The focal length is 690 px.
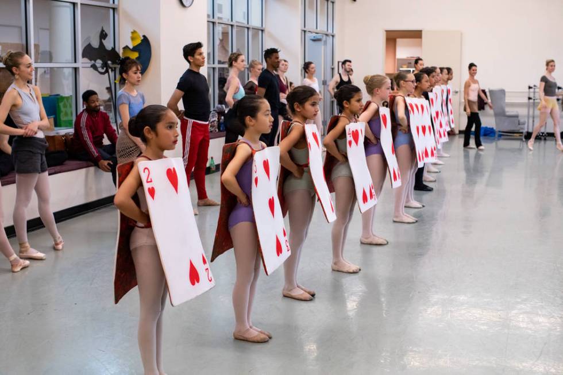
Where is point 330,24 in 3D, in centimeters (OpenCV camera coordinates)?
(115, -380, 1623)

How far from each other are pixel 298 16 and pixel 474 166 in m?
4.77

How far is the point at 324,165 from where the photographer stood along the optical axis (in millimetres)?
4672

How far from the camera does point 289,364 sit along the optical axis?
321 cm

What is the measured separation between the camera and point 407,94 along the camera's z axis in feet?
21.1

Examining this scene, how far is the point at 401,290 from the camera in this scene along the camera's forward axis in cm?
438

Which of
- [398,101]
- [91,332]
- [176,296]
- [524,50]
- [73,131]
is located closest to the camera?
[176,296]

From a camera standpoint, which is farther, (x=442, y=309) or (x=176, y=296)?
(x=442, y=309)

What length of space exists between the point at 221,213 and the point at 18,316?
55.3 inches

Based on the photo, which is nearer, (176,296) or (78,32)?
(176,296)

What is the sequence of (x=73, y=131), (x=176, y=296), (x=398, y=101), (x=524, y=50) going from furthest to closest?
(x=524, y=50)
(x=73, y=131)
(x=398, y=101)
(x=176, y=296)

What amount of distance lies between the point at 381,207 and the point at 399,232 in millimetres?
1241

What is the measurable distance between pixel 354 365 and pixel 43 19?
17.0 ft

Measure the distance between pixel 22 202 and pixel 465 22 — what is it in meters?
13.5

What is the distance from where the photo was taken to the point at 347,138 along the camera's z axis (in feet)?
14.5

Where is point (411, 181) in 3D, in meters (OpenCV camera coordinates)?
(1.28, -0.06, 6.89)

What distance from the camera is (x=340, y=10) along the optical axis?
1669cm

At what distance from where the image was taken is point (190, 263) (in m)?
2.82

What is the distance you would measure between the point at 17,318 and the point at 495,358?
2.51 m

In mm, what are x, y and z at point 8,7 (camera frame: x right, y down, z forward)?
(-2501, -1652, 6359)

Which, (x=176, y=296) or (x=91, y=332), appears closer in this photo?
(x=176, y=296)

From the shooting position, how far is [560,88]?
14.4 m

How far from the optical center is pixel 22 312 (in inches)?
153
